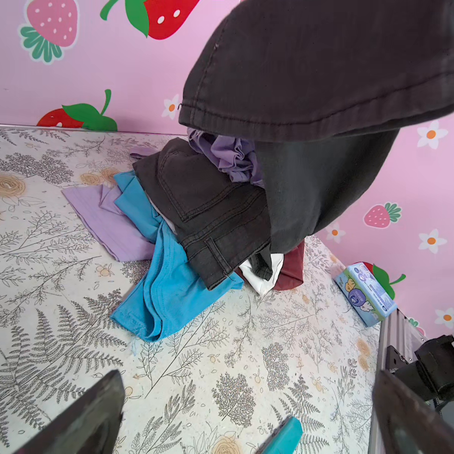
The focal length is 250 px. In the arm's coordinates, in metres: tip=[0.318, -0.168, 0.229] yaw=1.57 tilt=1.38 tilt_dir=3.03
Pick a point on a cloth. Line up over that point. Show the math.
Cloth: at (110, 226)
Where the gripper would land: below the picture
Error right in the picture ≈ -0.113 m
Error up in the picture ≈ 0.262 m
Picture right, in the arm's axes = (cos(yaw), sin(yaw)) = (cos(1.57), sin(1.57)) = (0.001, 1.000)
Picture up, in the arm's axes = (-sin(yaw), cos(yaw)) = (-1.000, 0.001)
Move = error right * picture right + error up * picture up = -0.113 * (0.001, 1.000) + 0.262 * (-1.000, 0.001) = (-0.262, -0.113) m
New position = tip + move = (0.318, -0.168) + (-0.262, -0.113) = (0.056, -0.281) m
Length of the move = sqrt((-0.262)^2 + (-0.113)^2) = 0.285 m
Lined up to begin with (within 0.02 m)? 0.285 >= 0.02, so no
